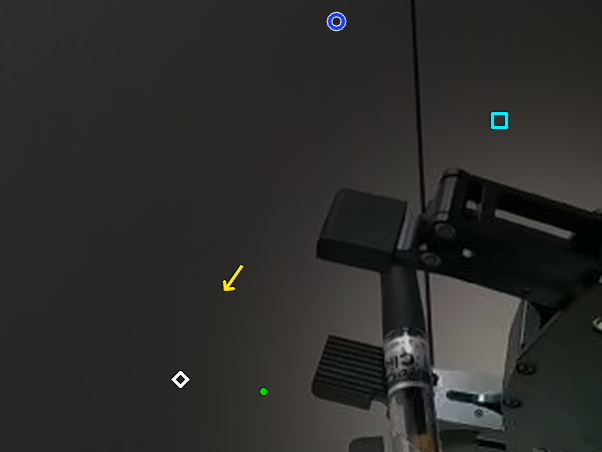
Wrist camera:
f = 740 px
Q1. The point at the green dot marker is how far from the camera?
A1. ~446 mm

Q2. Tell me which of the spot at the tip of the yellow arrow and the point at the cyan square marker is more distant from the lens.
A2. the point at the cyan square marker

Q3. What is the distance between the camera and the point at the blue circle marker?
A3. ~488 mm

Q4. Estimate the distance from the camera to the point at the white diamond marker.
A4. ~419 mm

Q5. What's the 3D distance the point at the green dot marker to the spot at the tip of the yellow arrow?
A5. ~65 mm

